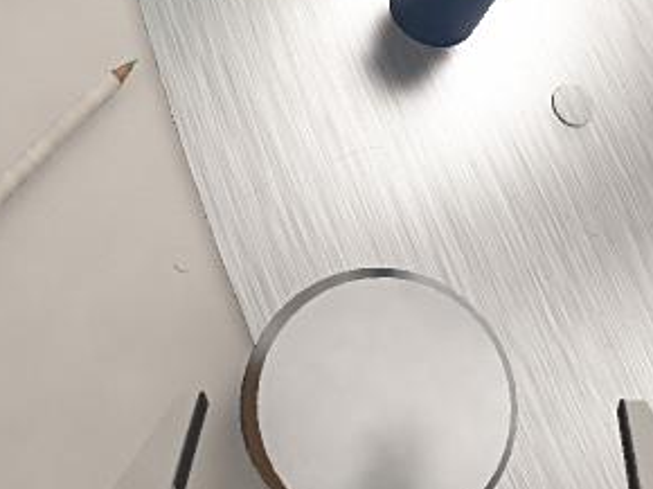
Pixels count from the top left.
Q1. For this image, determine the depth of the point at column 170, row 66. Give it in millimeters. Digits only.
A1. 261

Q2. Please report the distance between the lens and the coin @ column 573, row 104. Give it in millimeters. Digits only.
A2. 284

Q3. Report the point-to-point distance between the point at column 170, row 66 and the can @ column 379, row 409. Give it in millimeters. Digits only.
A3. 146

